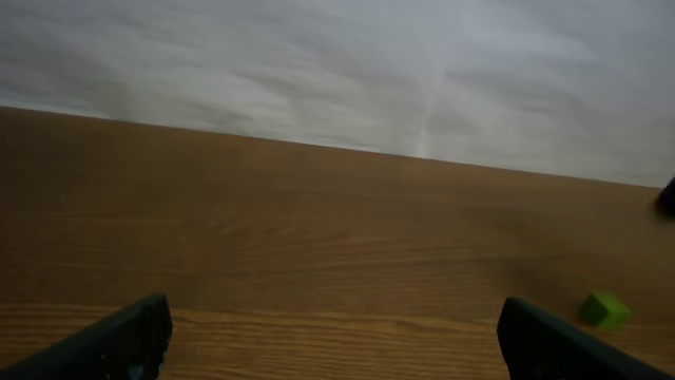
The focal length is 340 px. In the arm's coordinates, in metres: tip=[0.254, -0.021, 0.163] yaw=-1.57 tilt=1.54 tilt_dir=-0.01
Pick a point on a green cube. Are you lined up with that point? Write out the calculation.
Green cube: at (604, 309)
Spot straight below the gripper: below the image
Offset right in the image ≈ 0.302 m
Offset up in the image ≈ 0.200 m
Image right, in the arm's axes = (cos(yaw), sin(yaw)) = (cos(-1.57), sin(-1.57)) = (0.001, -1.000)
Image up, in the arm's axes = (-sin(yaw), cos(yaw)) = (1.000, 0.001)
Move = offset right × image right + offset up × image up = 0.302 × (0.001, -1.000) + 0.200 × (1.000, 0.001) = (0.200, -0.302) m
Target = tip + move = (0.254, -0.021) + (0.200, -0.302) = (0.454, -0.323) m
Length of the move = √(0.200² + (-0.302)²) = 0.362 m
Lined up (within 0.02 m)? 0.362 ≥ 0.02, so no
